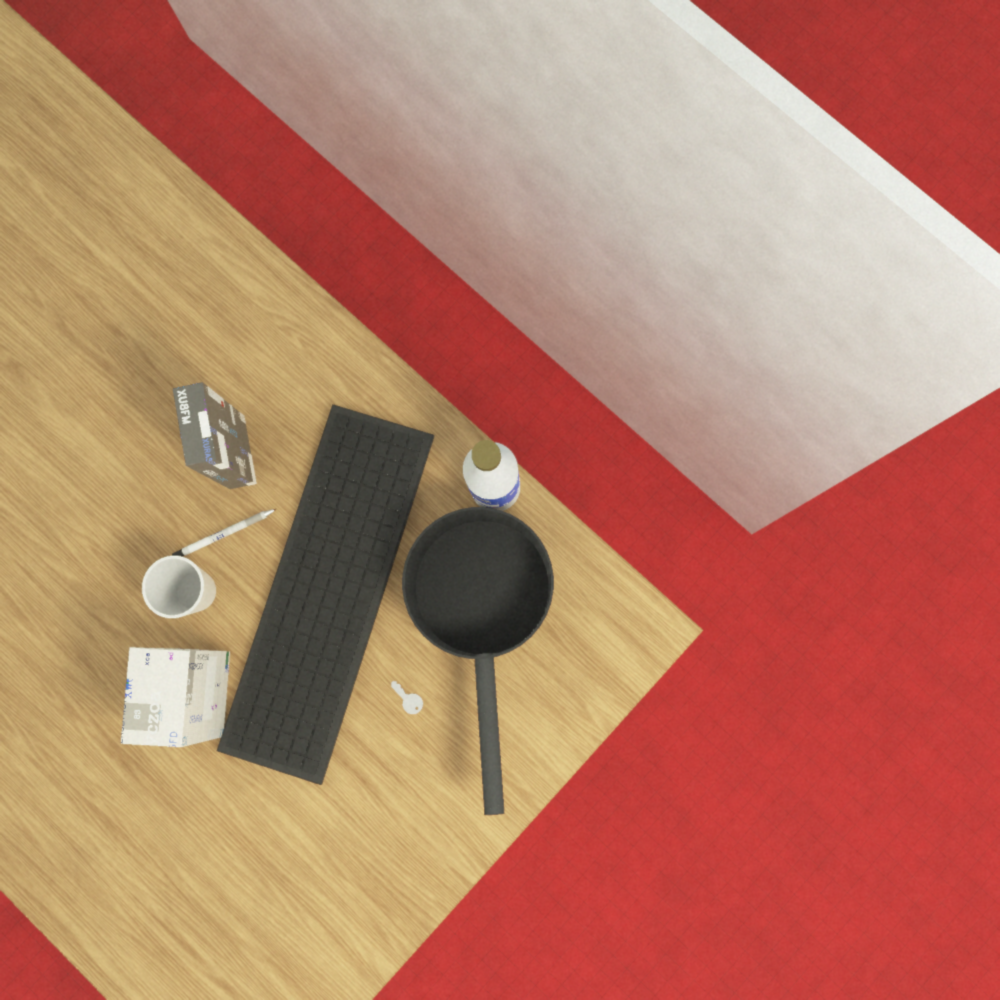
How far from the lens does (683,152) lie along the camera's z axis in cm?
104.9

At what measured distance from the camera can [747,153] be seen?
3.151 feet

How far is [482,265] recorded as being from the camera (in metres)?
1.985

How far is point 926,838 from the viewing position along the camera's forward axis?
203.2 centimetres

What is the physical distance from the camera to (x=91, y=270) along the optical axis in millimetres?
1475

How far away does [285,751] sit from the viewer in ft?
4.495

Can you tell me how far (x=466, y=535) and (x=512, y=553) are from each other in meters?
0.059

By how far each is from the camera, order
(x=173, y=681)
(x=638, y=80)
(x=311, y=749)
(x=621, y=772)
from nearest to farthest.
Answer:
(x=638, y=80) → (x=173, y=681) → (x=311, y=749) → (x=621, y=772)

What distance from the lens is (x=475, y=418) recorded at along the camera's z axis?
216.0 centimetres

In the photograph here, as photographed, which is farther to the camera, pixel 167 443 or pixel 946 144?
pixel 946 144

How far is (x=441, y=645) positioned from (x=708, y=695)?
89.2cm

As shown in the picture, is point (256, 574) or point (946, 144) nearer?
point (256, 574)

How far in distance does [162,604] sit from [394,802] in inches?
13.96

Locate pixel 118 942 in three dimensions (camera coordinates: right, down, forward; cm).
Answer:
(-44.3, 51.4, 136.5)

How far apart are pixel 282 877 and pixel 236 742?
16.5 centimetres

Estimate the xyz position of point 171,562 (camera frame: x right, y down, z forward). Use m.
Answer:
(-0.377, 0.072, 1.350)

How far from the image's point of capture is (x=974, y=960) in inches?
78.84
